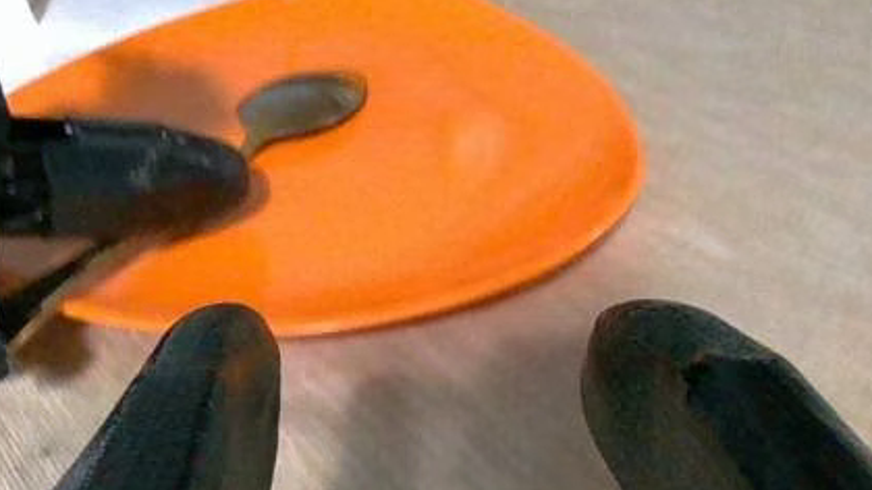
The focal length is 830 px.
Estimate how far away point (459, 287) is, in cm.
21.3
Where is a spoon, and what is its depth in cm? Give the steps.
Pixel: (302, 102)
Endpoints: (241, 127), (364, 82)
Size in the image = sqrt((364 - 241)^2 + (127 - 82)^2) = 131 px
Physical size: about 4.9 cm
Depth = focal length * physical size / size in the image = 830 * 4.9 / 131 = 31.0 cm
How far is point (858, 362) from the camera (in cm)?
19.4
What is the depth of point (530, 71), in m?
0.304
